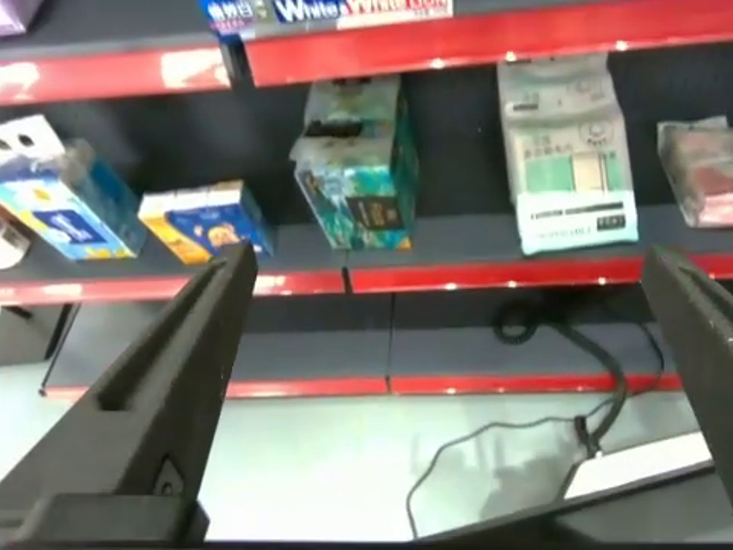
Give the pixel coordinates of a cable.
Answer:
(600, 358)

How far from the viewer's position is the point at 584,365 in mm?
999

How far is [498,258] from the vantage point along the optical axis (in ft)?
2.431

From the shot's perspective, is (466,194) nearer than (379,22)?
No

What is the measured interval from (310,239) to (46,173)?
1.266 ft

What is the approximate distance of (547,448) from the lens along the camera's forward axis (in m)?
1.065

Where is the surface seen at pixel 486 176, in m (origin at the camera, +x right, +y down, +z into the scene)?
(0.212, -0.171, 0.851)

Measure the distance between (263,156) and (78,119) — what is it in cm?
34.7

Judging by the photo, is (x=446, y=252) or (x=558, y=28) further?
(x=446, y=252)

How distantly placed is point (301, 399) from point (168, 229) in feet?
2.017

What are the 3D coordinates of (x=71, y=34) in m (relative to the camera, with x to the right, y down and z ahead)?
(-0.290, -0.238, 0.522)

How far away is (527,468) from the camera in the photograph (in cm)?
105.6

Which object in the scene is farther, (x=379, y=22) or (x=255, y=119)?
(x=255, y=119)

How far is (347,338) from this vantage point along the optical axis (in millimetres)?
1127

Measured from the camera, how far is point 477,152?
0.889 metres

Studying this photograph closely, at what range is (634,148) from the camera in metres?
0.816

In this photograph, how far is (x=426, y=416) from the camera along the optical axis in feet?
3.796

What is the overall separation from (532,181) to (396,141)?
0.212 m
